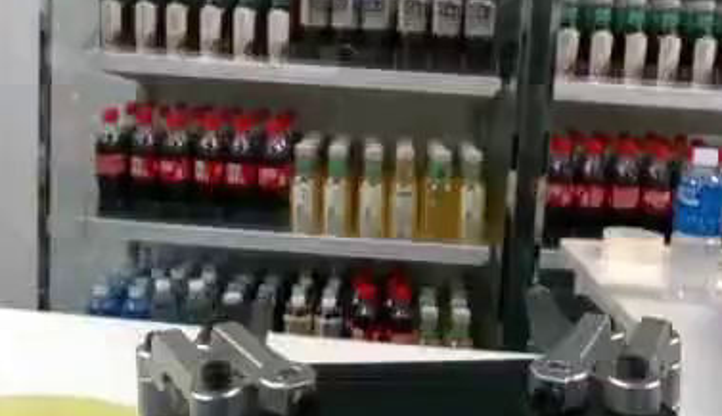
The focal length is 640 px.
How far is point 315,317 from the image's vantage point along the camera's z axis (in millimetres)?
1398

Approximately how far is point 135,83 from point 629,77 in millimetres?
1226

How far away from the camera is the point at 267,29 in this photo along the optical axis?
136.5 cm

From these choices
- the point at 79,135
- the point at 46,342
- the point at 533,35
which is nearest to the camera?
the point at 46,342

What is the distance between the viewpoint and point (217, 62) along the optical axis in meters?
1.335

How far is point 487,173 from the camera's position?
1.373m

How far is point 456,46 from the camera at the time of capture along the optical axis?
1357mm

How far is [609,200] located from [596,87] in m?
0.244

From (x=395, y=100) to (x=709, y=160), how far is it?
0.950 meters

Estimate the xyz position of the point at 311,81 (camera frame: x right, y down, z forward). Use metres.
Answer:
(-0.103, -0.266, 1.329)

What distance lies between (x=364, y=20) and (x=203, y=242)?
58.2 centimetres

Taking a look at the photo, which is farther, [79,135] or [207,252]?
[79,135]

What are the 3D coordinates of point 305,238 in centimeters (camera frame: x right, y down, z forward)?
(-11.4, 6.2, 134.3)

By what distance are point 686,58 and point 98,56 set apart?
125.7 centimetres

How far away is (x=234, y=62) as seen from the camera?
1343 mm

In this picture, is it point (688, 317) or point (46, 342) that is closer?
point (46, 342)

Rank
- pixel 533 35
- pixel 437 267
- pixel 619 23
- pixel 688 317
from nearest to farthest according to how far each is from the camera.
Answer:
pixel 688 317 → pixel 533 35 → pixel 619 23 → pixel 437 267

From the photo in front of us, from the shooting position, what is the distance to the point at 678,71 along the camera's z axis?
1.329 metres

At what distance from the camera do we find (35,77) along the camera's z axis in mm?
1966

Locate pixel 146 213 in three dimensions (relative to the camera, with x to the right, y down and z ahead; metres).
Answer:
(-0.469, 0.011, 1.416)

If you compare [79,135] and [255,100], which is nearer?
[255,100]

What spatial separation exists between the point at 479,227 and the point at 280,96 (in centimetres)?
65.7

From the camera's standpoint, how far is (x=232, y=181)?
53.95 inches
